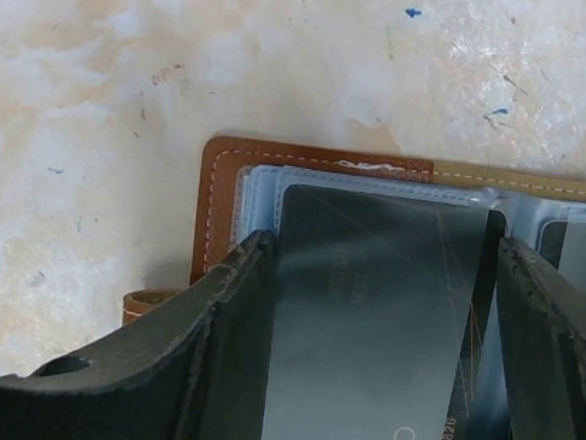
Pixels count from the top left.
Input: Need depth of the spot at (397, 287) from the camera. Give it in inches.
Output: 6.0in
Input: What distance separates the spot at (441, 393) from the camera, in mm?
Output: 161mm
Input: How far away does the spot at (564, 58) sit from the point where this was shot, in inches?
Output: 5.9in
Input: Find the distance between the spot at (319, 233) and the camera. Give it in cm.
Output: 15.0cm
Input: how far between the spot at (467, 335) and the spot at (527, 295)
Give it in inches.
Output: 1.9in
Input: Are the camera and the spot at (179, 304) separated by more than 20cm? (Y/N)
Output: N
